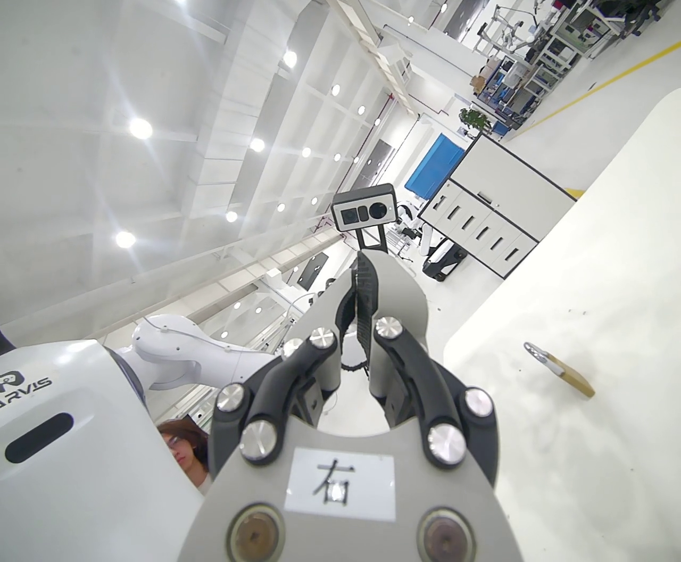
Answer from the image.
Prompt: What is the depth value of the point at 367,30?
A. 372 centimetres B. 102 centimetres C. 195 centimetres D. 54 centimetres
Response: A. 372 centimetres

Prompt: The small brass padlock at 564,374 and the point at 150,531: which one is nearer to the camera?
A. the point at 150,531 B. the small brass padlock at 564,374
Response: B. the small brass padlock at 564,374

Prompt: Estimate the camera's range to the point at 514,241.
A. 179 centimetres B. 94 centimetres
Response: A. 179 centimetres

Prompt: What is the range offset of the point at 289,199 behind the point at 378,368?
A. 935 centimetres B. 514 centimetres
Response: B. 514 centimetres

